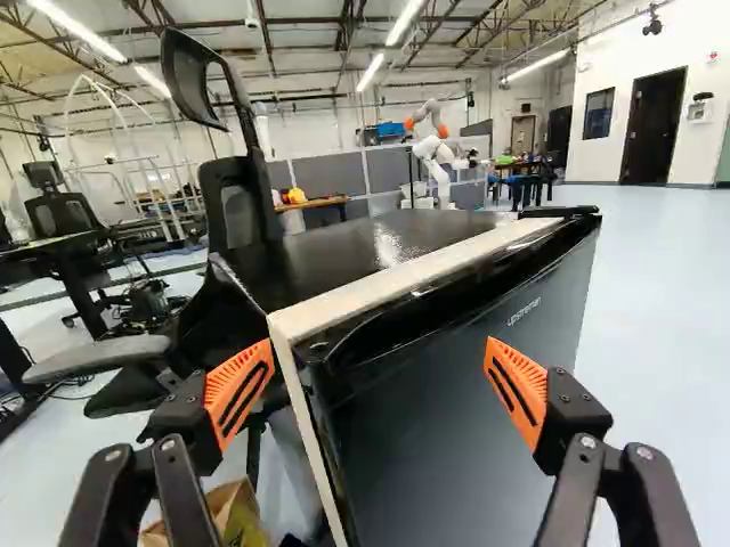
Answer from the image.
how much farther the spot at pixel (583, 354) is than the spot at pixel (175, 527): 3.9 feet
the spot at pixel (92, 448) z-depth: 3.5 feet
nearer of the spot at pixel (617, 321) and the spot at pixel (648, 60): the spot at pixel (617, 321)
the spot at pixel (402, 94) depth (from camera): 20.8 feet
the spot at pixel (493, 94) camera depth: 21.7 feet
